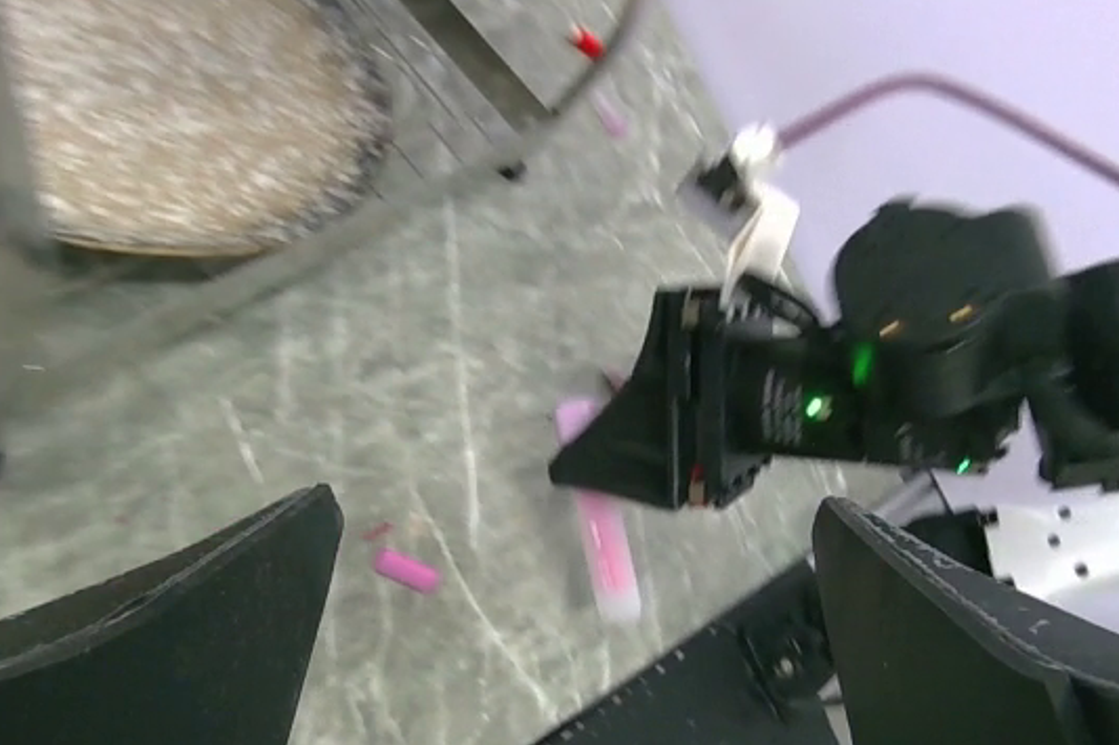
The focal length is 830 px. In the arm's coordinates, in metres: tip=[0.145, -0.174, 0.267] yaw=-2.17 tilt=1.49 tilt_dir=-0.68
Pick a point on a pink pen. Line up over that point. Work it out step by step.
Pink pen: at (614, 592)
Spot straight below the gripper: (148, 729)
Error right in the image ≈ 0.230 m
Error up in the image ≈ 0.114 m
Image right, in the arm's axes = (cos(yaw), sin(yaw)) = (cos(-2.17), sin(-2.17)) = (-0.564, -0.826)
Image up, in the arm's axes = (-sin(yaw), cos(yaw)) = (0.826, -0.564)
Move = error right * image right + error up * image up = 0.230 * (-0.564, -0.826) + 0.114 * (0.826, -0.564) = (-0.036, -0.254) m
Goal = tip + move = (0.145, -0.174) + (-0.036, -0.254) = (0.109, -0.428) m
Distance to move = sqrt((-0.036)^2 + (-0.254)^2) = 0.257 m
Lined up already (within 0.02 m)? 0.257 >= 0.02, so no
